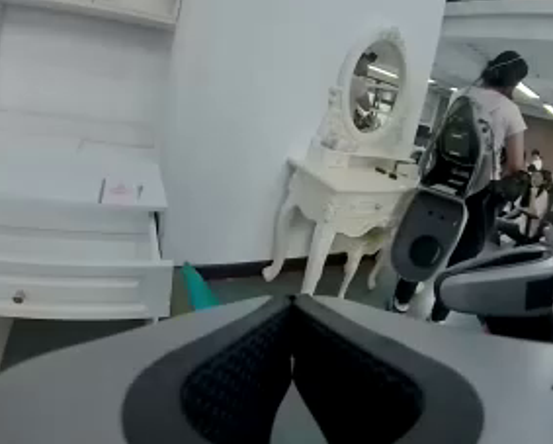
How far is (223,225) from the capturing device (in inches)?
62.83

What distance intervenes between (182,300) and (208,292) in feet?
0.426

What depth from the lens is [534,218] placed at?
2667 millimetres

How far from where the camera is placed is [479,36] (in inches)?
118.50

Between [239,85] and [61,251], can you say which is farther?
[239,85]

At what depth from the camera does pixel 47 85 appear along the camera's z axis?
0.925m

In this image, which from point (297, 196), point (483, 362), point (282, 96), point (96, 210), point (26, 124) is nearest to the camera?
point (483, 362)

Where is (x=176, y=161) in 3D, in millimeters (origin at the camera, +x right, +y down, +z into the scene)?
(-464, -268, 1311)

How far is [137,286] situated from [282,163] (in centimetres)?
113.2

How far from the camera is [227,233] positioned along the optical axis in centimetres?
163.2

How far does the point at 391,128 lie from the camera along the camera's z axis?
69.80 inches

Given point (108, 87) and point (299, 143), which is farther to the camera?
point (299, 143)

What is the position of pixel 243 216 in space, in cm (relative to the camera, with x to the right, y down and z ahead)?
(-18.1, -2.9, 162.1)

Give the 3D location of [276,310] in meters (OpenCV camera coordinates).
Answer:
(0.000, 0.032, 0.107)

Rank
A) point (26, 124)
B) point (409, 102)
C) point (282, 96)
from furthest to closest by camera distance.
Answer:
point (409, 102)
point (282, 96)
point (26, 124)

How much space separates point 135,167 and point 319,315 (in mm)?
1008

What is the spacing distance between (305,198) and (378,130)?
73.6 cm

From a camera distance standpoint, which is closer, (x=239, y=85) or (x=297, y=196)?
(x=239, y=85)

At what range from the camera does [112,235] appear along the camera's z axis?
80.3 cm

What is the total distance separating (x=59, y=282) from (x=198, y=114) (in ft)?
3.151

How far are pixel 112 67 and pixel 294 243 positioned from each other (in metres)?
1.359

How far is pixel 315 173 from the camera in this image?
54.87 inches

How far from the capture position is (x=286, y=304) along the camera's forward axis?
11.0cm
